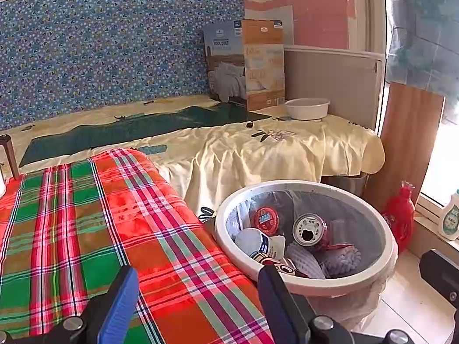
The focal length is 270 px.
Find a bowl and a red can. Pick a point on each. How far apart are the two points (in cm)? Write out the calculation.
Bowl: at (307, 108), depth ≈ 114.0 cm
Red can: at (311, 232), depth ≈ 36.5 cm
Gap in the image plane ≈ 58.9 cm
Depth gap = 114.0 − 36.5 = 77.5 cm
Distance = √(gap in the image plane² + depth gap²) = √(58.9² + 77.5²) = 97.3 cm
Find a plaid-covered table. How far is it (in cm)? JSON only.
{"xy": [28, 245], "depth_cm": 30.2}
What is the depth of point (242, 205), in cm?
41.2
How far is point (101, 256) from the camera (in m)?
0.289
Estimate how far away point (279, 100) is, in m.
1.450
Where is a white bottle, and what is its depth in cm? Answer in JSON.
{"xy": [258, 243], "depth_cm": 35.6}
